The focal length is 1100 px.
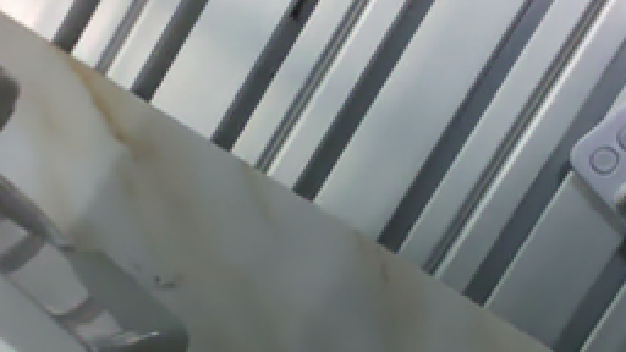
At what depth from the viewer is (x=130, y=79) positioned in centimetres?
46.3

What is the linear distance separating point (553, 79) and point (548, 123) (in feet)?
0.057

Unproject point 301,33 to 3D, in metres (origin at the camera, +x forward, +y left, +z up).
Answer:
(0.451, 0.004, 0.058)

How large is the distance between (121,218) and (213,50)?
0.261 feet

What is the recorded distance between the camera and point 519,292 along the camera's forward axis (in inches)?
16.92

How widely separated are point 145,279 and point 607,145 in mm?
192

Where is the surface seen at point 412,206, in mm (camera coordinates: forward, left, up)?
(439, -39, -12)

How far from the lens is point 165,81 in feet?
1.509

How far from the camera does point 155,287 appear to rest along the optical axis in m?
0.454

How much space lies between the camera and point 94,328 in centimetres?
28.1

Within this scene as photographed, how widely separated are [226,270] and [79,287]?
15.0 cm

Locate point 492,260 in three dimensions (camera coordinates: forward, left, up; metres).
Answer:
(0.433, -0.071, -0.033)

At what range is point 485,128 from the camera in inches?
17.15

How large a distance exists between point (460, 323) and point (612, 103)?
103 millimetres

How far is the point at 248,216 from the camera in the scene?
0.449 meters

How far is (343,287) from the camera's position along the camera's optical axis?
44.0 centimetres

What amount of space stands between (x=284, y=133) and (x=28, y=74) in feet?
0.368

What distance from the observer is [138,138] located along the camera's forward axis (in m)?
0.458

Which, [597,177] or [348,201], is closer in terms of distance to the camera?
[597,177]

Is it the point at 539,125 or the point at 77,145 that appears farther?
the point at 77,145
